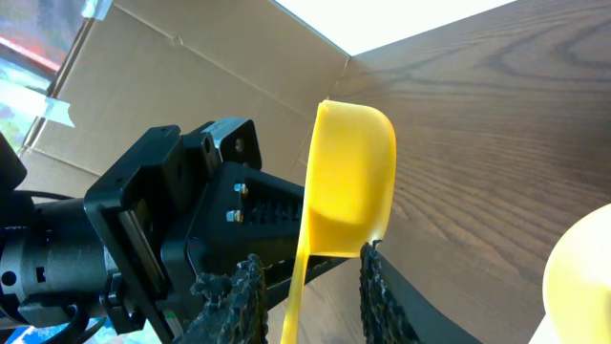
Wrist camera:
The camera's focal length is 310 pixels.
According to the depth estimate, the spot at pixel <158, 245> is 12 cm from the camera.
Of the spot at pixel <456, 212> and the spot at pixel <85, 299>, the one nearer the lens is the spot at pixel <85, 299>.
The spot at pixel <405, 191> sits 46 cm from the camera.
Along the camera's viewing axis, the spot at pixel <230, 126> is 19 cm out.
